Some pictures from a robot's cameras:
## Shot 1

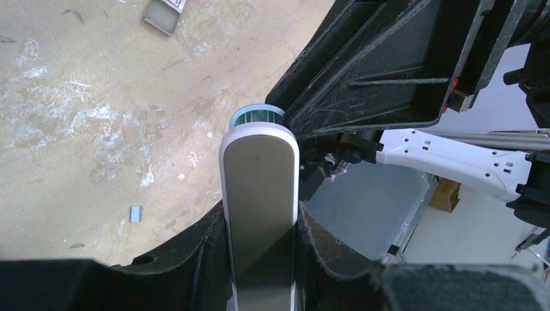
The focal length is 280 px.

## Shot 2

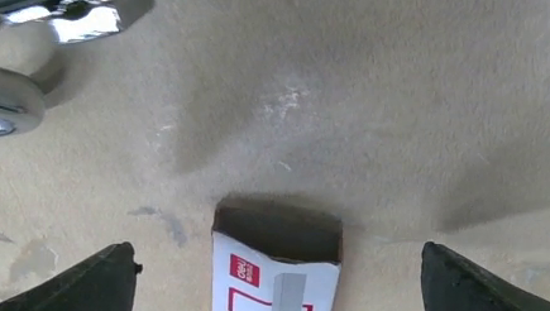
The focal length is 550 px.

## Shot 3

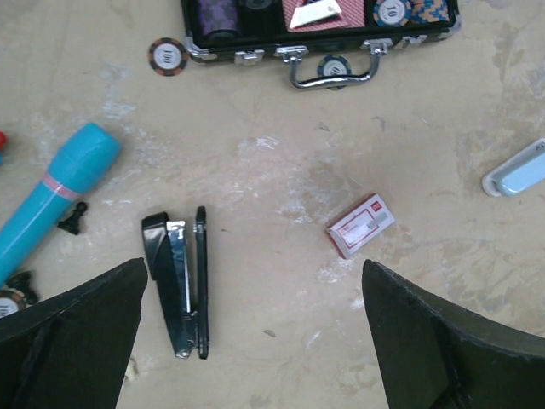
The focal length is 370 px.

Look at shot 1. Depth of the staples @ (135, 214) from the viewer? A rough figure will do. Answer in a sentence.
The staples @ (135, 214) sit about 38cm away.
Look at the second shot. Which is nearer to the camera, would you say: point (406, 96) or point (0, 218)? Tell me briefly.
point (406, 96)
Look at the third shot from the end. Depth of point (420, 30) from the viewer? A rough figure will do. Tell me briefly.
Close to 13cm.
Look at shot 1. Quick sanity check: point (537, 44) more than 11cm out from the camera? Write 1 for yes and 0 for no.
1
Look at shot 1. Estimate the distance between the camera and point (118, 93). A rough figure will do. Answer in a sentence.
Its depth is about 35cm.
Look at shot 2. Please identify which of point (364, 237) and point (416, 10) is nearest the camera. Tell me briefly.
point (416, 10)
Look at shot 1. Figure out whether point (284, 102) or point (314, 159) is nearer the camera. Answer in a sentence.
I'd say point (284, 102).
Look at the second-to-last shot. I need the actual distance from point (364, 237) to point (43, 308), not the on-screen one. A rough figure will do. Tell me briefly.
9cm
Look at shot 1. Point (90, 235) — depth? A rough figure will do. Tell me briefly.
Maybe 35cm.
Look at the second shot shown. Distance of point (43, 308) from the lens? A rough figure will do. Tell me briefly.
Roughly 10cm from the viewpoint.
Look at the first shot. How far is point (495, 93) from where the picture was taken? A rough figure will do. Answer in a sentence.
Its depth is about 60cm.
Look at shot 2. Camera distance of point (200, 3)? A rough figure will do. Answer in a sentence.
It's 13cm away.
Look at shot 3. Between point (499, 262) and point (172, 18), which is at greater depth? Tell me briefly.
Looks like point (499, 262).
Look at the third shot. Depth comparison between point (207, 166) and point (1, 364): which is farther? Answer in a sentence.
Point (207, 166), it's more distant.
